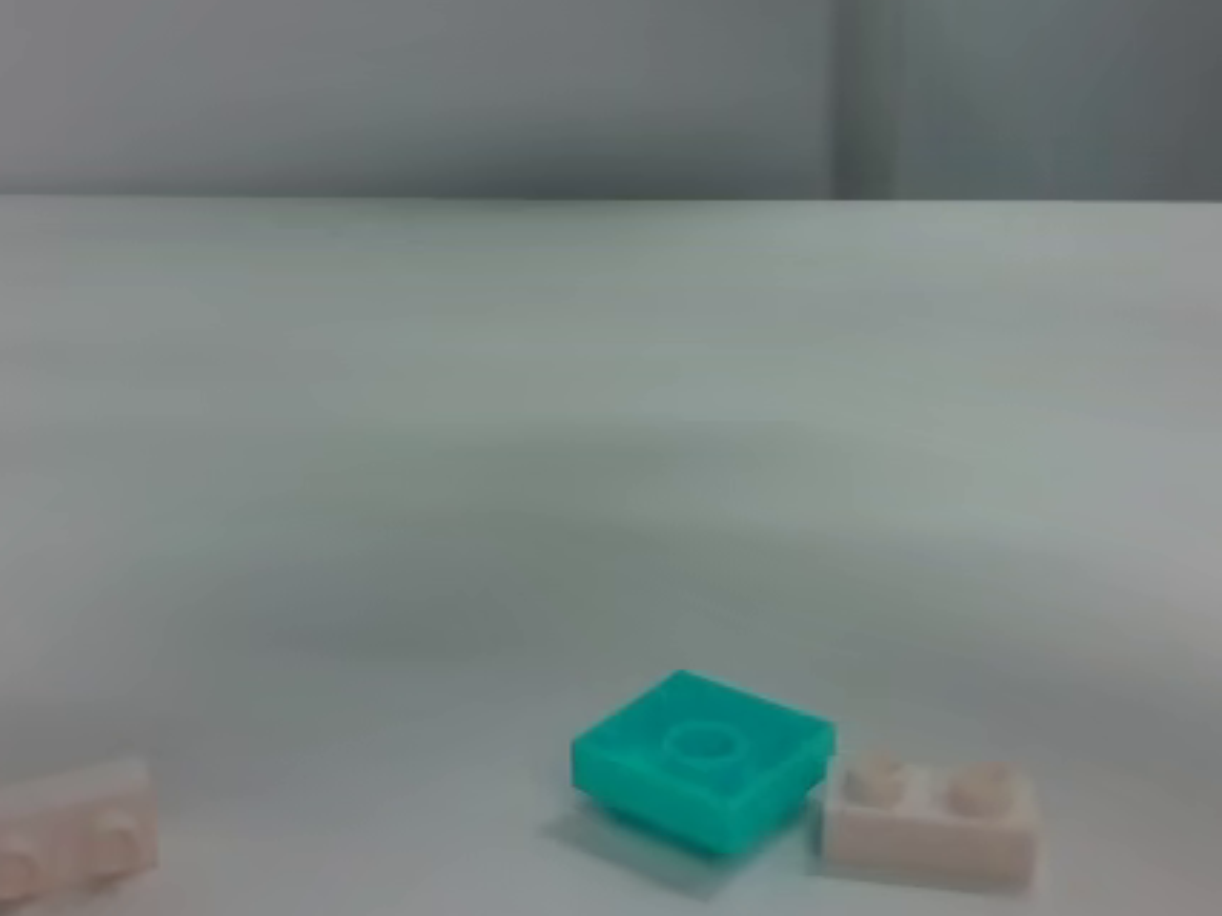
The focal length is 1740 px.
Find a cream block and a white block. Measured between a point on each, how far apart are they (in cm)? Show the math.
Cream block: at (52, 837), depth ≈ 27.5 cm
White block: at (928, 820), depth ≈ 26.7 cm
Difference across the image ≈ 13.5 cm
Depth difference = 27.5 - 26.7 = 0.8 cm
Straight-line distance = √(difference across the image² + depth difference²) = √(13.5² + 0.8²) = 13.5 cm
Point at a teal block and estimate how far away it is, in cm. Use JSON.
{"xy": [702, 757], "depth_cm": 28.7}
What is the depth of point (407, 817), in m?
0.29
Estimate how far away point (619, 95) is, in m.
0.71
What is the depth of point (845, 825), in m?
0.27
